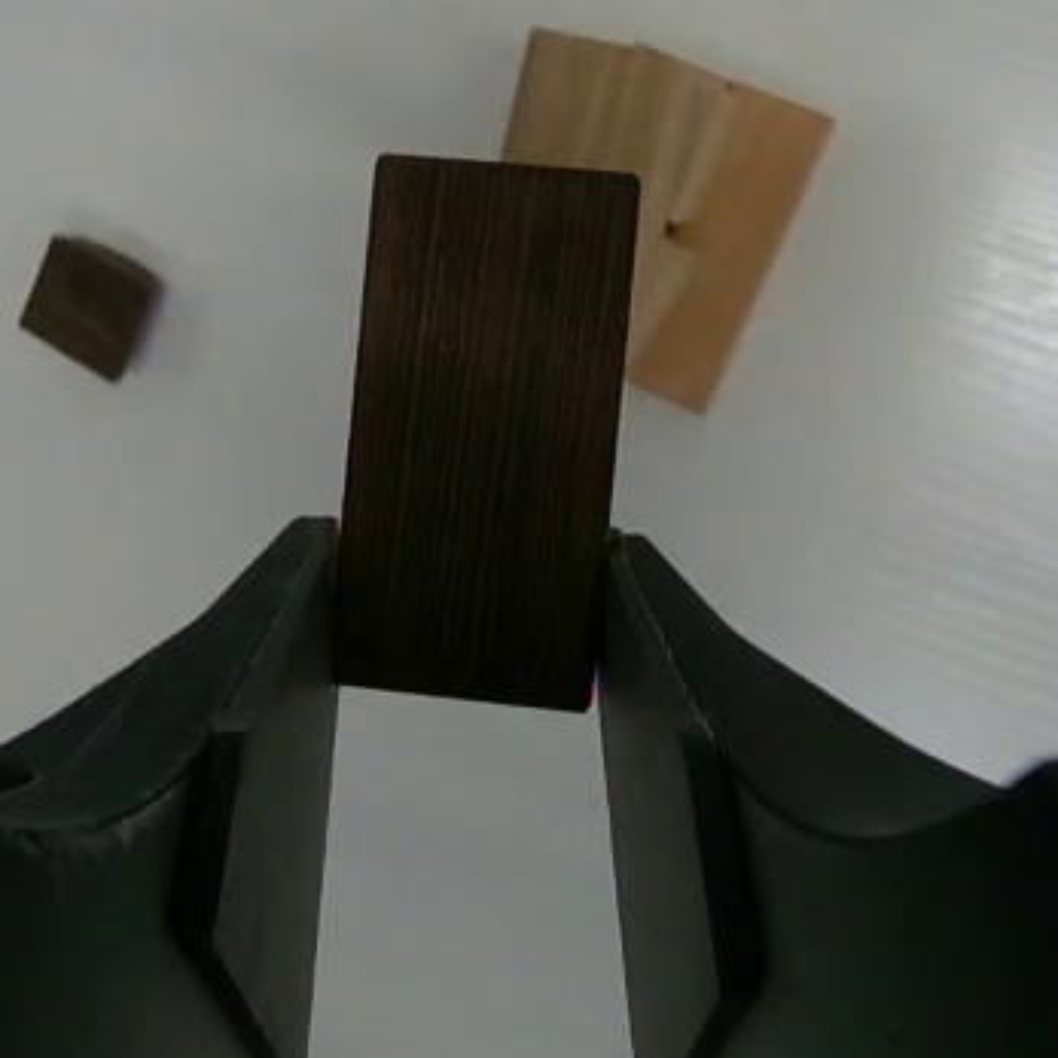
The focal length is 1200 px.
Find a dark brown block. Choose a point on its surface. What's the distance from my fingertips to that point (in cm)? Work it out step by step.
Where the fingertips would meet: at (463, 555), depth ≈ 14.9 cm
Dark brown block: at (501, 260), depth ≈ 13.1 cm
Ahead = object depth - fingertip depth = 13.1 - 14.9 = -1.8 cm
Right of the fingertips ≈ 0.5 cm
Down from the fingertips ≈ -3.5 cm
Distance = √(ahead² + right² + down²) = √((-1.8)² + 0.5² + (-3.5)²) = 4.0 cm
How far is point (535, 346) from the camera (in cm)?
13.1
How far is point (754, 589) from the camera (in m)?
0.298
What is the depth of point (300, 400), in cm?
33.3
